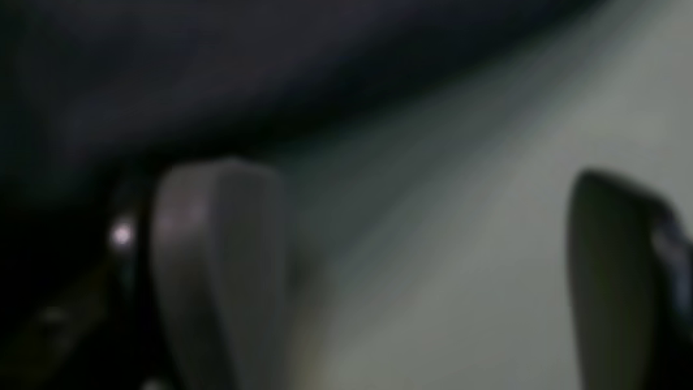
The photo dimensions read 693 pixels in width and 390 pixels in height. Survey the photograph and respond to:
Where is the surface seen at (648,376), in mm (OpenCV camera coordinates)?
(35, 21, 78)

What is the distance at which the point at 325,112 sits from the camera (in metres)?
0.189

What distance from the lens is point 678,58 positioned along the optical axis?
7.32 inches

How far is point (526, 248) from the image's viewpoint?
0.568 ft

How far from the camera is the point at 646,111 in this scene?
18.2 centimetres

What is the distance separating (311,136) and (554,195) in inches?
2.51

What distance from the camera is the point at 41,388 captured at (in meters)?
0.071

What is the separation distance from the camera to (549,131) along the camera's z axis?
184 millimetres

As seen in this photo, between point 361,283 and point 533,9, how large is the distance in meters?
0.088

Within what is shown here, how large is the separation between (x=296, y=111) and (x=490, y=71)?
0.053m

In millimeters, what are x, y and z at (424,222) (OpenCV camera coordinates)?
(20, 7, 180)

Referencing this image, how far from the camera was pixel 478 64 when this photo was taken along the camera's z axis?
194 millimetres

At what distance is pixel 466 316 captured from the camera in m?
0.169

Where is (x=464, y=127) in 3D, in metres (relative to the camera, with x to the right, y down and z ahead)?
(0.031, -0.017, 0.188)

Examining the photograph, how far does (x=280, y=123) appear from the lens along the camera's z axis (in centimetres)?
18.2
